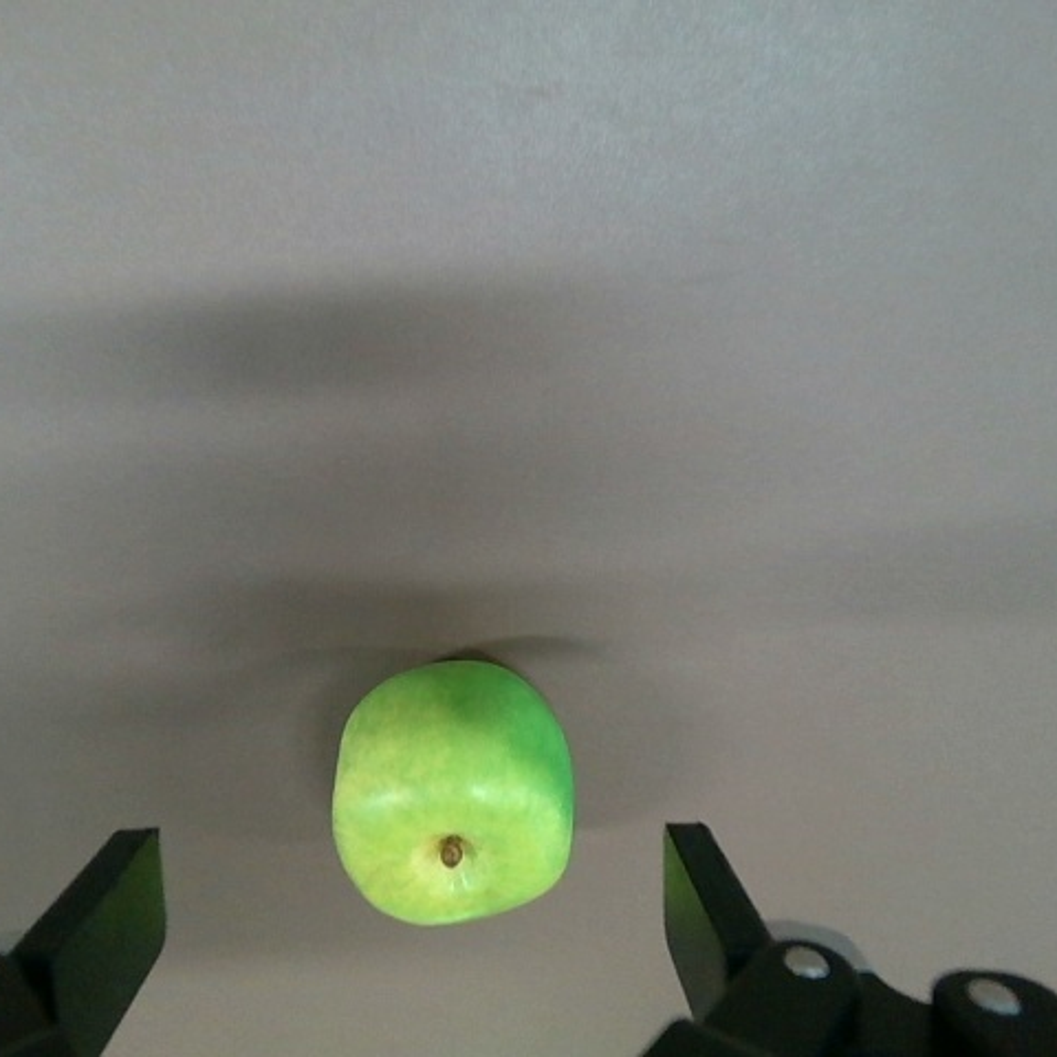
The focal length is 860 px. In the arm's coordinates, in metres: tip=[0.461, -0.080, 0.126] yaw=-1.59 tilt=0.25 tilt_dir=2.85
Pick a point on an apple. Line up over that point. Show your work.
Apple: pixel (452, 791)
Where the gripper would land: (458, 571)
Offset right in the picture ≈ 0.002 m
Offset up in the picture ≈ -0.042 m
Picture right, in the arm's axes = (cos(yaw), sin(yaw)) = (cos(-1.59), sin(-1.59)) = (-0.019, -1.000)
Picture up, in the arm's axes = (-sin(yaw), cos(yaw)) = (1.000, -0.019)
Move = offset right × picture right + offset up × picture up = 0.002 × (-0.019, -1.000) + (-0.042) × (1.000, -0.019) = (-0.042, -0.001) m
Goal = tip + move = (0.461, -0.080) + (-0.042, -0.001) = (0.419, -0.081) m
Distance to move = √((-0.042)² + (-0.001)²) = 0.042 m
Lined up before the move (within 0.02 m)? 0.042 ≥ 0.02, so no
